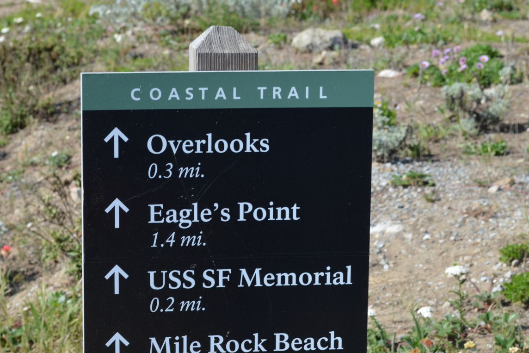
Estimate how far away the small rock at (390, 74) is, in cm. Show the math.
Edges: (377, 73), (400, 73)
Actual span ≈ 19.6 cm
Apparent span = 400 − 377 = 23 px
Focal length ≈ 810 px
Depth = focal length × actual span ÷ apparent span = 810 × 19.6 ÷ 23 = 690.3 cm
